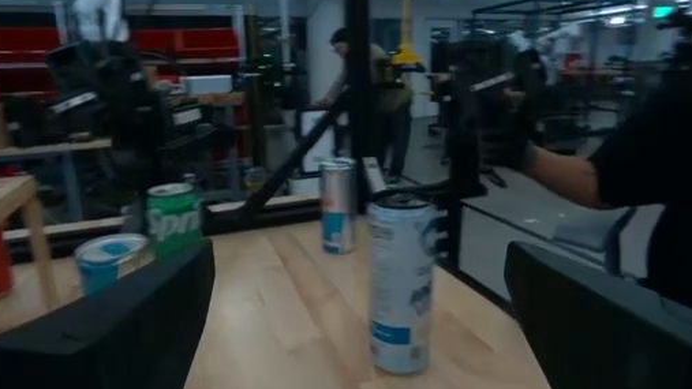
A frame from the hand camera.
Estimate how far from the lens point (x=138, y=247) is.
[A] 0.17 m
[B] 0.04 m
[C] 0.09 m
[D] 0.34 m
[D] 0.34 m

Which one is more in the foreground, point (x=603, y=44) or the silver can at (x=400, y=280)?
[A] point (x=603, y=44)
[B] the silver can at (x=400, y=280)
[B] the silver can at (x=400, y=280)

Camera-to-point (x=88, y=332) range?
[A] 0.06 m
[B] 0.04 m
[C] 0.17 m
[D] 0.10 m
[A] 0.06 m

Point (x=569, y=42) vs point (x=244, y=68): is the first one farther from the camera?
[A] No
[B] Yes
[B] Yes

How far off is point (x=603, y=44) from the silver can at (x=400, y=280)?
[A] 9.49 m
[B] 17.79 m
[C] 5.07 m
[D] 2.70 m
[C] 5.07 m

